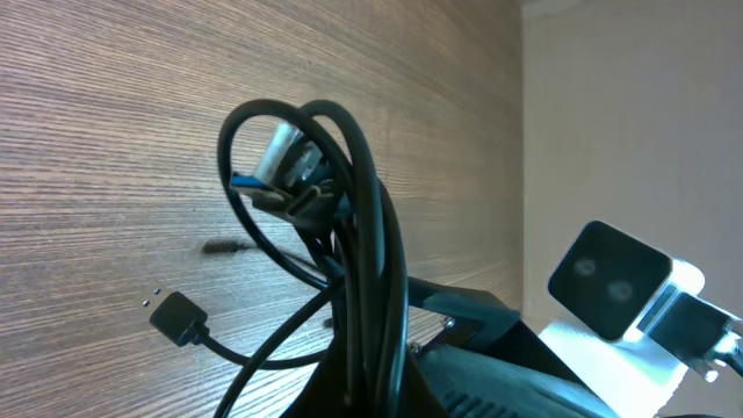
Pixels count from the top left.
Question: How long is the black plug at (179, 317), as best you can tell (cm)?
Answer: Around 4.8 centimeters, longest side.

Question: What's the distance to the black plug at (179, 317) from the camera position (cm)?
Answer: Maybe 24.2 centimeters.

